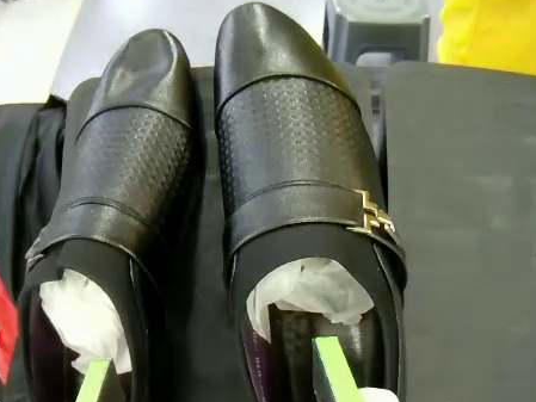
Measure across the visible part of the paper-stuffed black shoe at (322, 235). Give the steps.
Real span: about 7.5 cm
Opposite edges: (226, 247), (393, 227)
Span in pixels = sqrt((393 - 226)^2 + (247 - 227)^2) = 168 px
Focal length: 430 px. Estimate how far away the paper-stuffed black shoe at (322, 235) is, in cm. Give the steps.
Depth = focal length * real span / span in pixels = 430 * 7.5 / 168 = 19.2 cm
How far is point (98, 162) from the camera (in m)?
0.232
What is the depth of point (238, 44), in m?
0.240
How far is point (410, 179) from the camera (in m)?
0.248
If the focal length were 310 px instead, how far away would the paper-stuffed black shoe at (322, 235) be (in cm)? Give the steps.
Depth = focal length * real span / span in pixels = 310 * 7.5 / 168 = 13.8 cm
